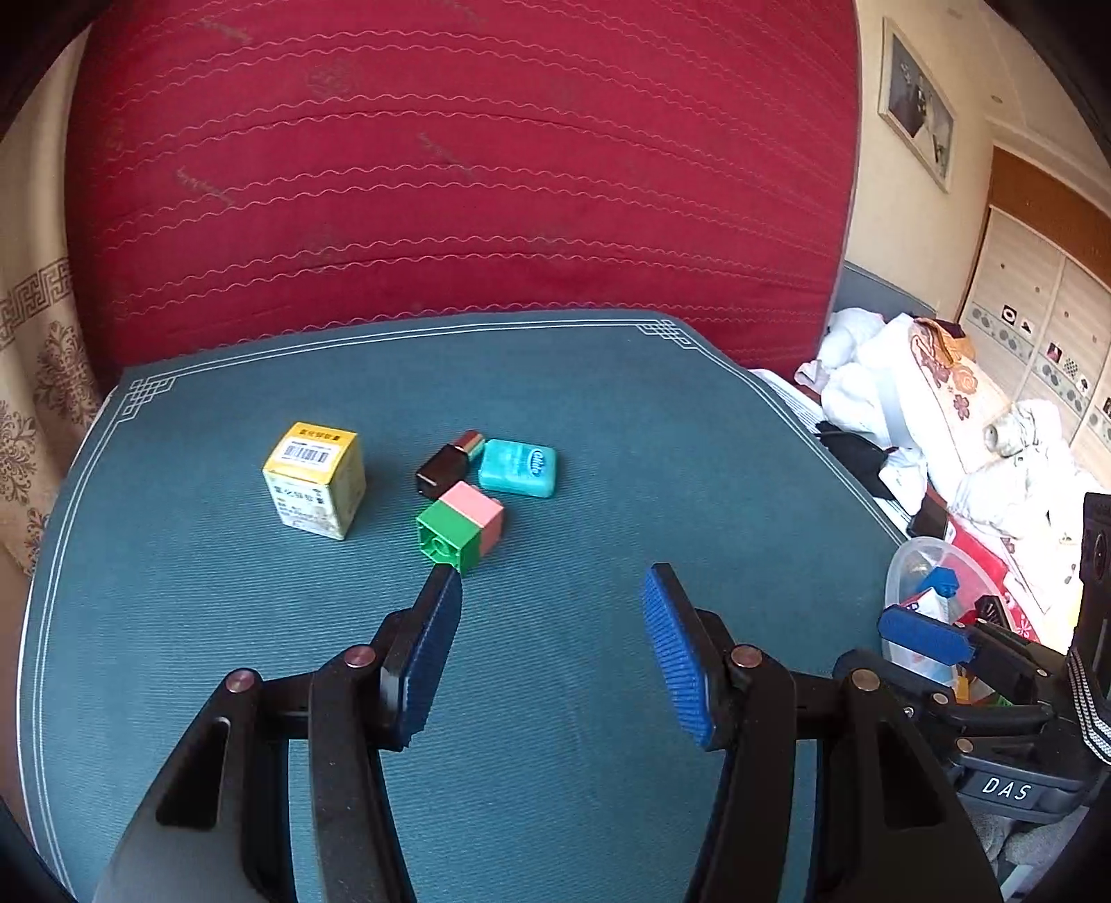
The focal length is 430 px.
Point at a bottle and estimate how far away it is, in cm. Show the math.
Location: (522, 468)
Endpoints: (482, 462), (555, 473)
Span in the image = √((555 − 482)² + (473 − 462)²) = 74 px
Real span ≈ 4.9 cm
Depth = focal length × real span ÷ span in the image = 430 × 4.9 ÷ 74 = 28.5 cm
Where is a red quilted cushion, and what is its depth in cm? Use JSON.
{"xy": [271, 167], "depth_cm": 32.9}
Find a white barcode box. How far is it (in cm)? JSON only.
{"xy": [314, 474], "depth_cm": 20.1}
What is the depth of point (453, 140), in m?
0.413
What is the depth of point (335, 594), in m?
0.209
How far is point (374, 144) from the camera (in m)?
0.373
